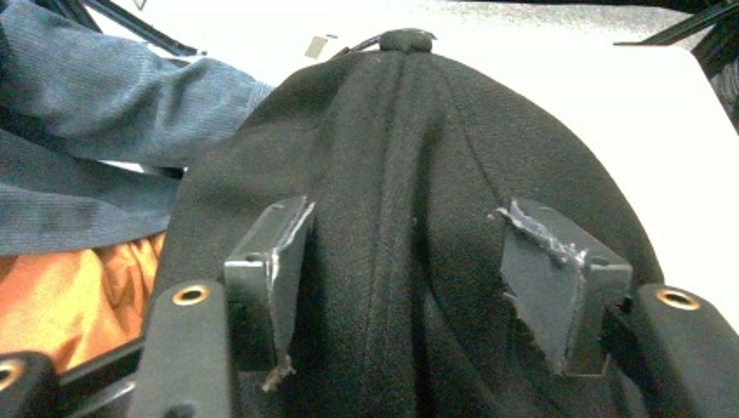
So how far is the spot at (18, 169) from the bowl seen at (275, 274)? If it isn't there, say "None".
None
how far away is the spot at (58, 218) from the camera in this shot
approx. 0.366 m
